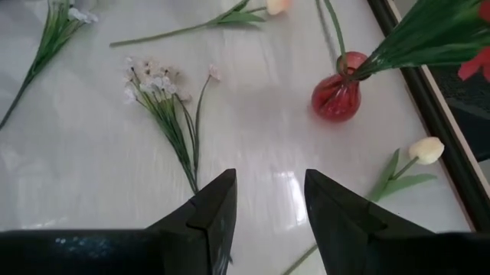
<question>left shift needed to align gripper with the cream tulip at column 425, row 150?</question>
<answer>no</answer>
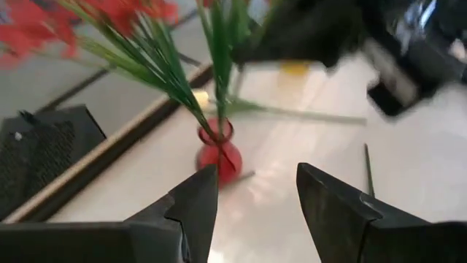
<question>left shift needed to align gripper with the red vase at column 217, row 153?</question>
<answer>yes</answer>
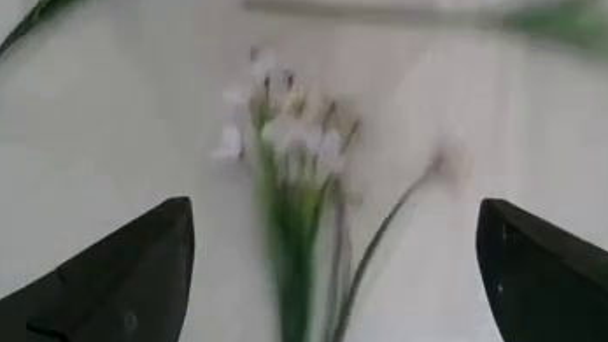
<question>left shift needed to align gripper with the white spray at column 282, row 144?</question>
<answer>yes</answer>
